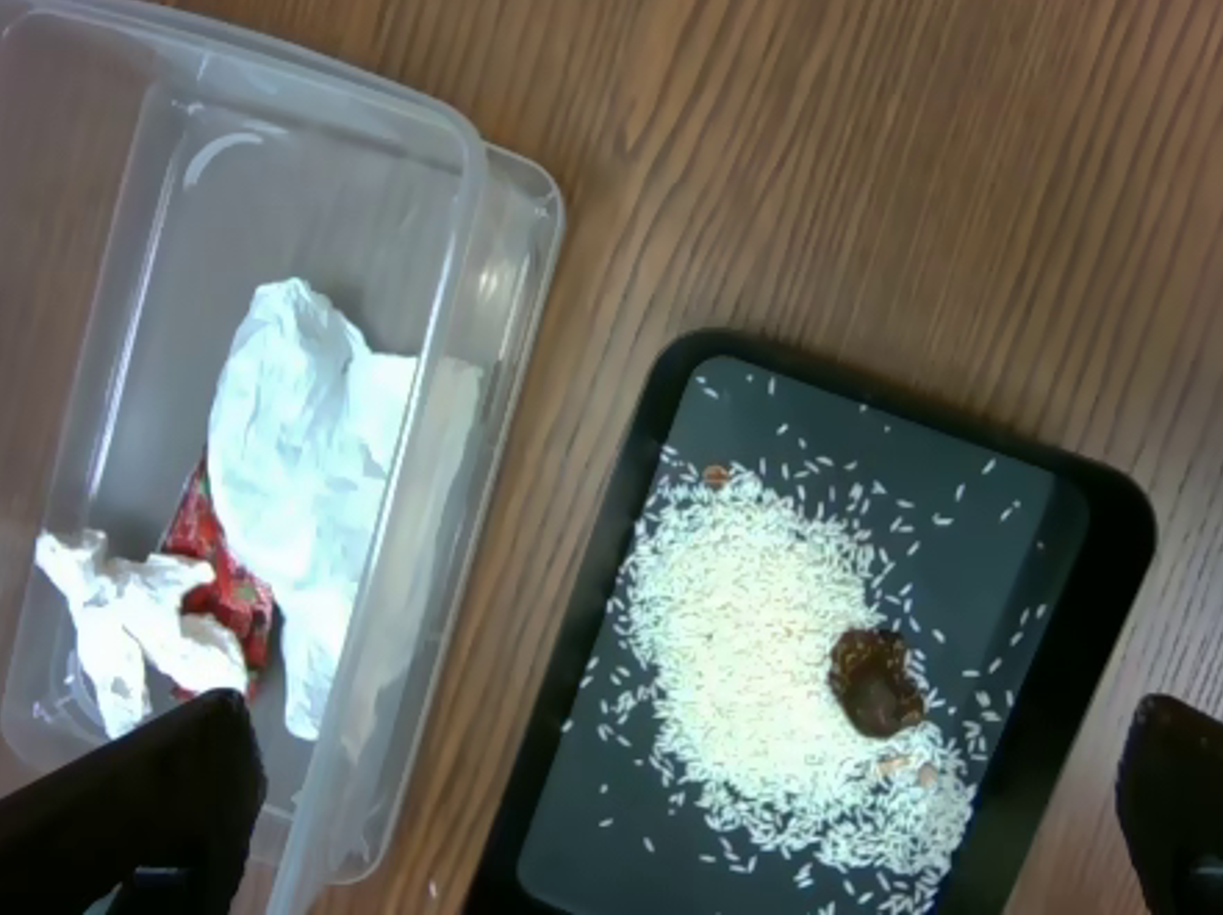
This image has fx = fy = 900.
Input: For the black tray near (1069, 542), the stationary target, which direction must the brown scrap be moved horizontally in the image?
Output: Right.
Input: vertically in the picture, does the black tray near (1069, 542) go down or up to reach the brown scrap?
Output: Down.
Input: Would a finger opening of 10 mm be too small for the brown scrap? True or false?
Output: True.
